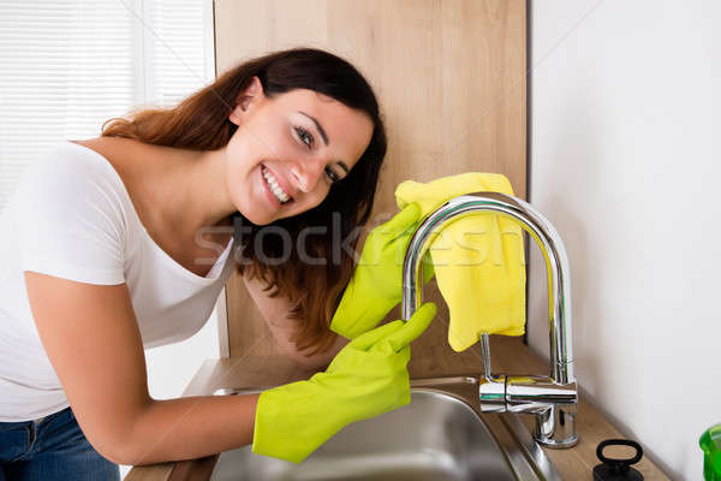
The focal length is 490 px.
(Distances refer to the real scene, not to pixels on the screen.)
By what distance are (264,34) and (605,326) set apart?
777 millimetres

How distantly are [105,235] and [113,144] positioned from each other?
0.20 m

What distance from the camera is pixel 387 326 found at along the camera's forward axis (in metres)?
0.64

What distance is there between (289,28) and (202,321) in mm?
581

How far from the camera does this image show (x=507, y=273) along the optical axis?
0.67 metres

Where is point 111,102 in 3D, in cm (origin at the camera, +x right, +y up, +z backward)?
(-65, 36, -127)

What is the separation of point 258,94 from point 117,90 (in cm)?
66

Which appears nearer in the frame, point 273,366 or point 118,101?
point 273,366

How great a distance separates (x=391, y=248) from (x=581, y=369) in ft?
1.13

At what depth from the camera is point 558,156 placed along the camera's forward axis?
84cm

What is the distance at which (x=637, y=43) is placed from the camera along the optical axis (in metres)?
0.58

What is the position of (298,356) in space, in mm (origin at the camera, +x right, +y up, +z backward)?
(-120, -224, -946)

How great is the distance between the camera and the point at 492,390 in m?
0.57

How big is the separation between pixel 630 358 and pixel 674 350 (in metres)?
0.09

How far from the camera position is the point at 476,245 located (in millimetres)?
653

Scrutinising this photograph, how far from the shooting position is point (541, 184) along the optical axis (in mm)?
922

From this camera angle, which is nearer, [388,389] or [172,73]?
[388,389]

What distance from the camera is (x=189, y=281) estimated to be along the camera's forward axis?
77 cm

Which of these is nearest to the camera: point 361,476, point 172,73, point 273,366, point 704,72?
point 704,72

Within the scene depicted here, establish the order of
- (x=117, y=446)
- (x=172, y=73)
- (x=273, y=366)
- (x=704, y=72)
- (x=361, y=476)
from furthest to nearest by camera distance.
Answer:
(x=172, y=73) → (x=273, y=366) → (x=361, y=476) → (x=117, y=446) → (x=704, y=72)

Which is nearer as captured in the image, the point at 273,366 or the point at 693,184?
the point at 693,184

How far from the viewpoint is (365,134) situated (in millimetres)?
804

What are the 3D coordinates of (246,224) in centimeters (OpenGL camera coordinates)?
(-23, 3, -97)
